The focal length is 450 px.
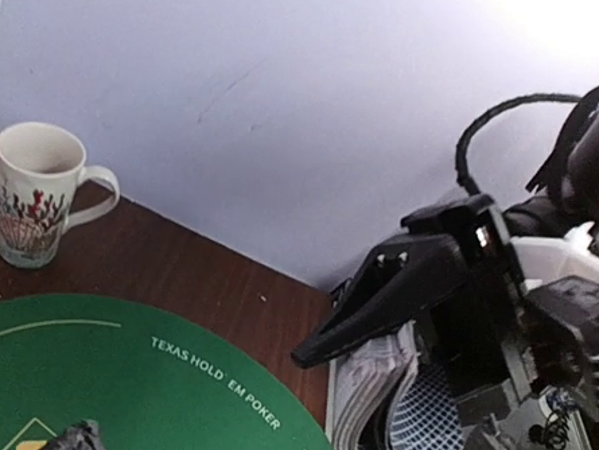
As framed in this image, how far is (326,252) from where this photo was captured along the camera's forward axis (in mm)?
701

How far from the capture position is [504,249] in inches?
7.06

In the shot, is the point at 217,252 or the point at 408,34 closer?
the point at 408,34

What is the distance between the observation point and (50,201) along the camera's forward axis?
386mm

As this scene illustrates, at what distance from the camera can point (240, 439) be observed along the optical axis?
16.42 inches

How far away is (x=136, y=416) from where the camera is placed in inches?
14.96

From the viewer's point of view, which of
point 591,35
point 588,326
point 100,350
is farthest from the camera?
point 591,35

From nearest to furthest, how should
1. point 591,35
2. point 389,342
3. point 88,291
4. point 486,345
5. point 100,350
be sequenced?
point 389,342, point 486,345, point 100,350, point 88,291, point 591,35

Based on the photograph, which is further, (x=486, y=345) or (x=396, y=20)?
(x=396, y=20)

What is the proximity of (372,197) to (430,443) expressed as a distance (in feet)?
1.710

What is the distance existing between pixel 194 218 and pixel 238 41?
28.1cm

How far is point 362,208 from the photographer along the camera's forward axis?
656mm

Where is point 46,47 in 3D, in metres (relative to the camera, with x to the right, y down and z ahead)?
(-0.369, -0.260, 0.558)

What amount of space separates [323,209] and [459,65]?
0.281m

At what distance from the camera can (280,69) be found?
1.841 feet

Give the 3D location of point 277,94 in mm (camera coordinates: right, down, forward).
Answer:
(-28, -171, 580)

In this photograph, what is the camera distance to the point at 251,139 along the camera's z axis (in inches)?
24.20

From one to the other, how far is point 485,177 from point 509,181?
4.0cm

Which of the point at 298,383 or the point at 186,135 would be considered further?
the point at 186,135

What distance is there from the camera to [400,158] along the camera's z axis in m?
0.611

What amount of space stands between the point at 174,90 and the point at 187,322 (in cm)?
31.1

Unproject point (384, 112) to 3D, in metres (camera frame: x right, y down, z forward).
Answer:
(0.112, -0.148, 0.579)

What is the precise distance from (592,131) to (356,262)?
0.538 metres
